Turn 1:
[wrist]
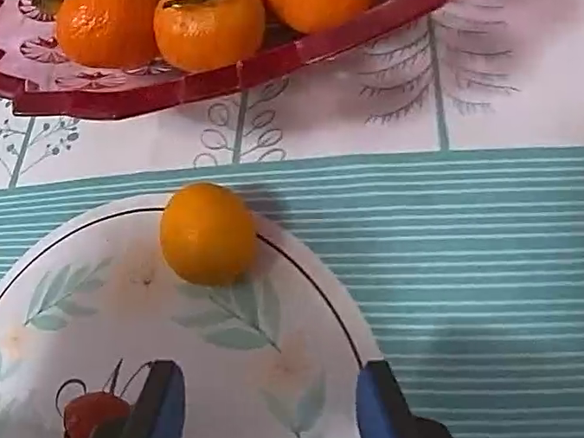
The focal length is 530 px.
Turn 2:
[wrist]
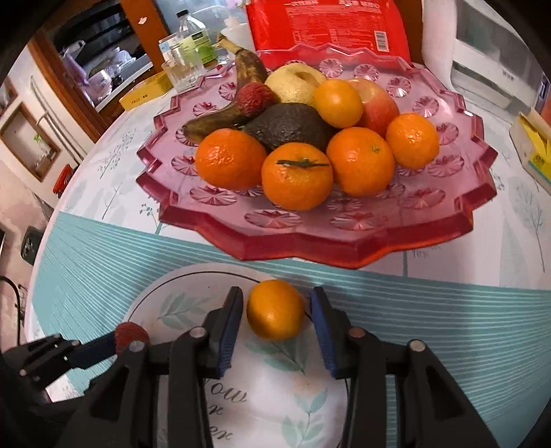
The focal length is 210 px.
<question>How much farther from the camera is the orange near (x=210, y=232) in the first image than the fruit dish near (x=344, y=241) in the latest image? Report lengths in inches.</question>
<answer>3.9 inches</answer>
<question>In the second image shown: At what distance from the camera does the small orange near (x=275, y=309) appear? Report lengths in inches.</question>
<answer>around 4.1 inches</answer>
